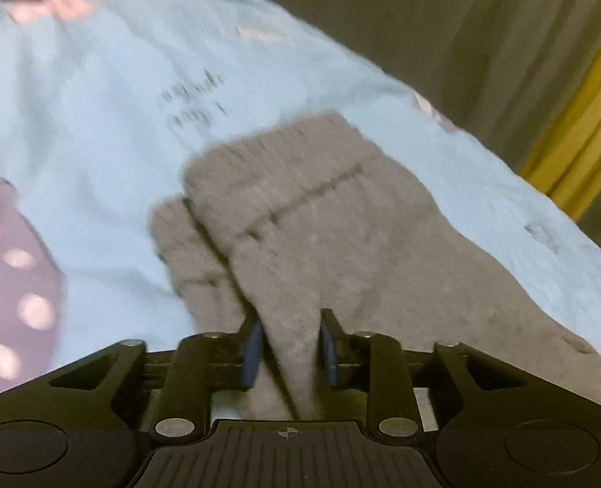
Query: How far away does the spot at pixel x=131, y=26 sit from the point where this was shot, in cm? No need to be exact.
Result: About 32 cm.
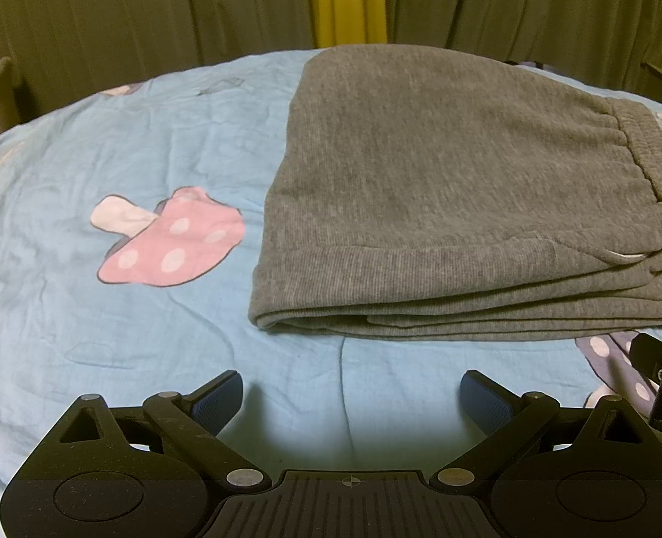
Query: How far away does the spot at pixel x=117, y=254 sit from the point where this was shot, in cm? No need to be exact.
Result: About 23 cm.
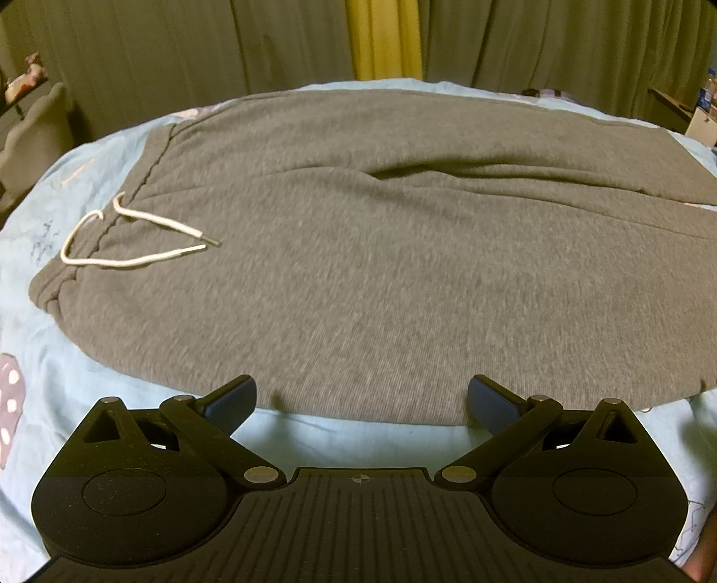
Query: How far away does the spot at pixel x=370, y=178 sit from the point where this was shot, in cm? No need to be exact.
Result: About 27 cm.
